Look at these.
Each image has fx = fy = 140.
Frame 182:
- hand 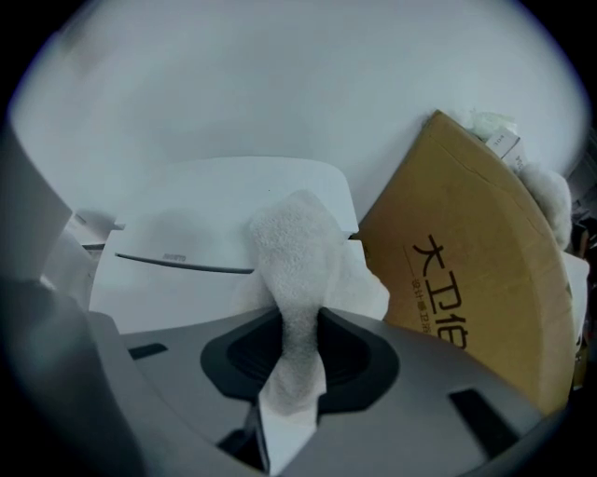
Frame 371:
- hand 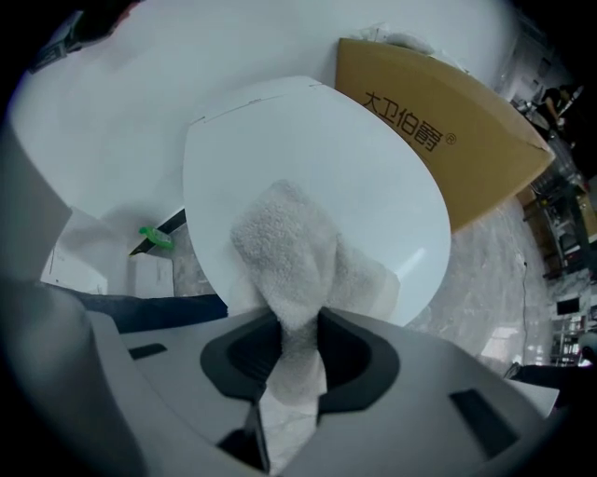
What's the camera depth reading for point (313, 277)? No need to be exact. I'd estimate 107 mm.
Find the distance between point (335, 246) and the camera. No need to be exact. 119 mm, roughly.
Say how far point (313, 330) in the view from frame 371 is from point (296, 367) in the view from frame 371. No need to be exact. Somewhere around 42 mm.
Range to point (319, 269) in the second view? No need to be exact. Close to 111 mm.
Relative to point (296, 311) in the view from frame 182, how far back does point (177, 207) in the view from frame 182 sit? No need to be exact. Roughly 55 mm farther from the camera.
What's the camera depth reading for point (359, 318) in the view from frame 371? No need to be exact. That's 81 mm.
